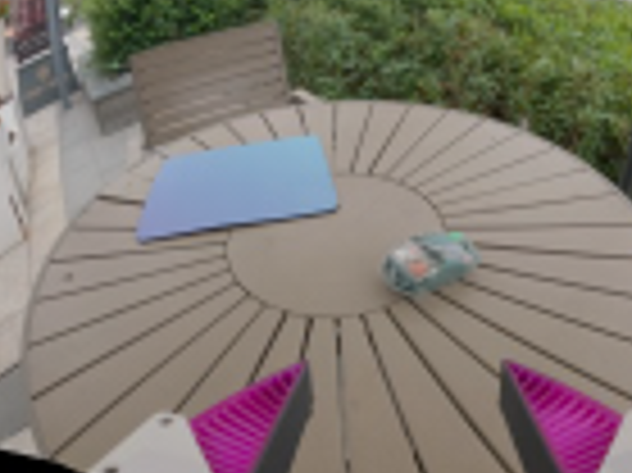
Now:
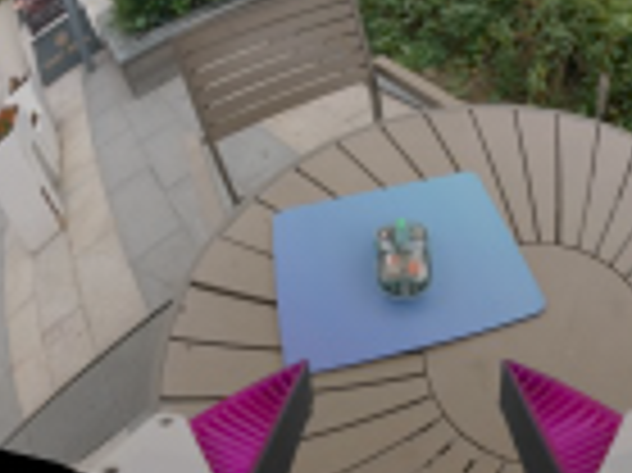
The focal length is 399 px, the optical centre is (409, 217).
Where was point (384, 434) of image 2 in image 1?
[178, 278]
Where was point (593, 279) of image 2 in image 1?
[392, 195]
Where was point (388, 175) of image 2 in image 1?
[252, 137]
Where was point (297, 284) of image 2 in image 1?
[161, 192]
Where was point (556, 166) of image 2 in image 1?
[393, 132]
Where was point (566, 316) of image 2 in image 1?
[355, 215]
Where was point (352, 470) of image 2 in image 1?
[147, 302]
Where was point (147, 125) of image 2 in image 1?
[111, 159]
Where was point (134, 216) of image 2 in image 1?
hidden
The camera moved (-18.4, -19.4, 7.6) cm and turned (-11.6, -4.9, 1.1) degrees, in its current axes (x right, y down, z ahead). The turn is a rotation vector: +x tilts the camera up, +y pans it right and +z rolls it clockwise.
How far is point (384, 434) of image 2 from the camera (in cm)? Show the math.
Match in image 1: (178, 278)
Lens distortion: too large to triangulate
Estimated depth ~ 30.6 cm
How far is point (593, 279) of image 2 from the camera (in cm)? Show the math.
Match in image 1: (392, 195)
Lens distortion: too large to triangulate
Estimated depth ~ 40.3 cm
